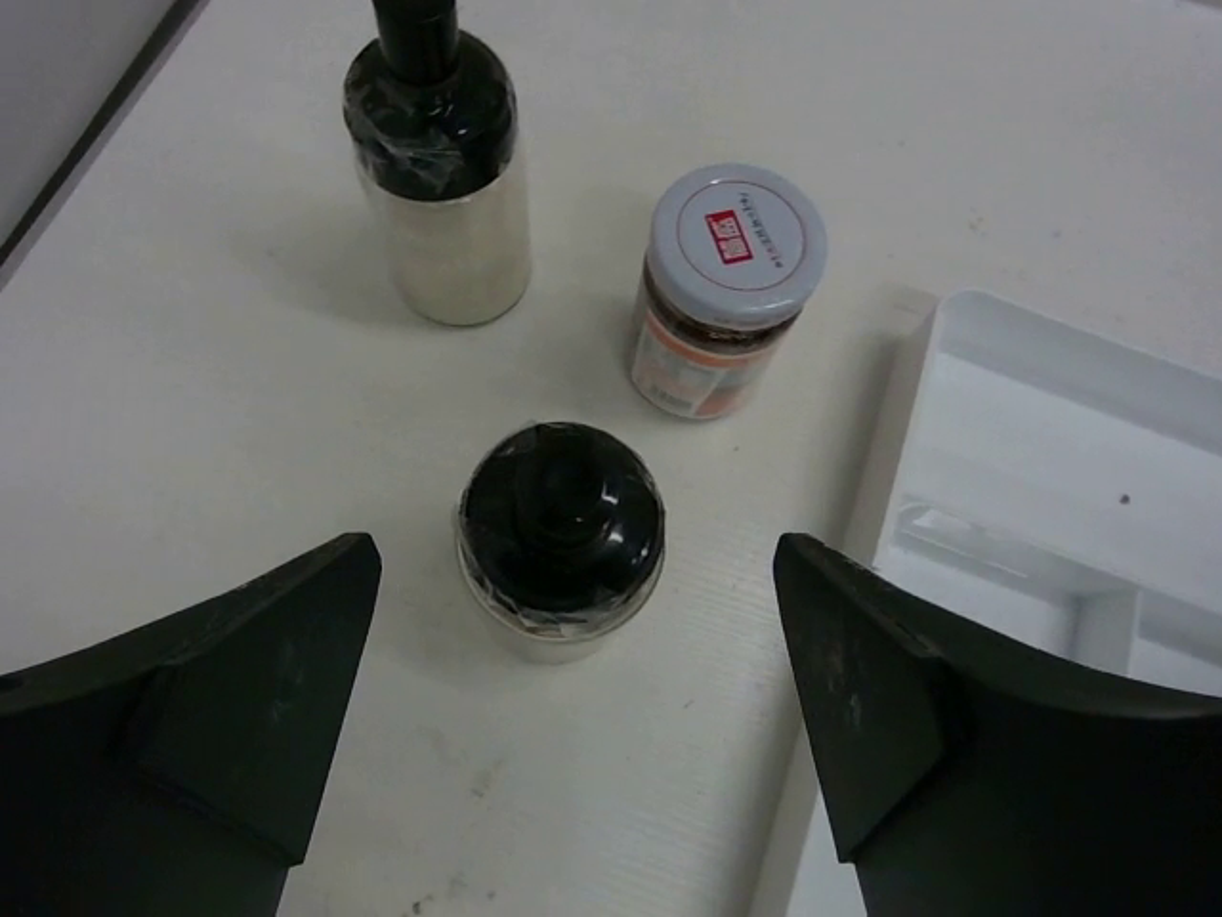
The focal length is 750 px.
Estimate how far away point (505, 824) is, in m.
0.28
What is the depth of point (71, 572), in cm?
29.6
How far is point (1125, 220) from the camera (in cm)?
38.3
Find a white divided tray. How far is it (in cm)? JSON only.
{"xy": [1041, 495], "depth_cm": 32.9}
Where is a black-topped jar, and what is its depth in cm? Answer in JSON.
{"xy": [562, 516], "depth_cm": 17.2}
